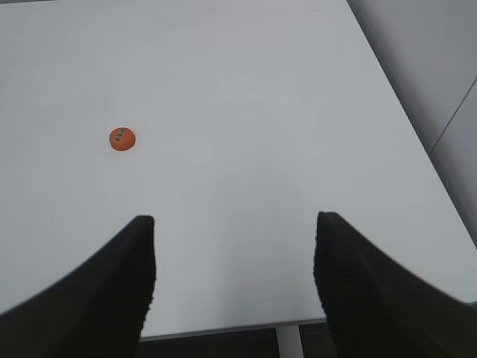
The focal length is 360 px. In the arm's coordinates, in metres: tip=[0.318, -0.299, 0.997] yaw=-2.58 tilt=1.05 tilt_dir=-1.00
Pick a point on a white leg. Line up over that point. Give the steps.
White leg: pixel (287, 339)
Spot straight below the gripper: below the image
Gap right in the image ≈ 0.049 m
Gap up in the image ≈ 0.022 m
Image right, in the arm's axes = (cos(yaw), sin(yaw)) = (cos(-2.58), sin(-2.58)) = (-0.846, -0.533)
Image up, in the arm's axes = (-sin(yaw), cos(yaw)) = (0.533, -0.846)
Move = gap right * image right + gap up * image up = 0.049 * (-0.846, -0.533) + 0.022 * (0.533, -0.846) = (-0.030, -0.045) m
New position = tip + move = (0.318, -0.299) + (-0.030, -0.045) = (0.288, -0.344) m
Distance to move = sqrt((-0.030)^2 + (-0.045)^2) = 0.054 m
Lined up to begin with (within 0.02 m)? 0.054 >= 0.02, so no
